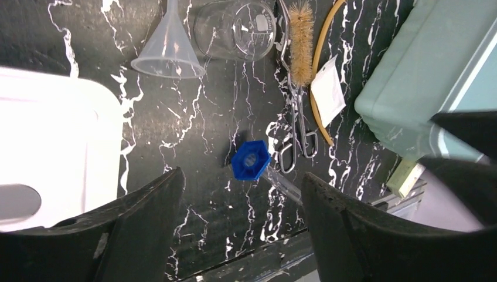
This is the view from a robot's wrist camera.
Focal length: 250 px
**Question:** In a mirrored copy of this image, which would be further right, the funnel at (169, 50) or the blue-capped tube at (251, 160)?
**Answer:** the funnel

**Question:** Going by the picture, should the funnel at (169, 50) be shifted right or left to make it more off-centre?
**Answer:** left

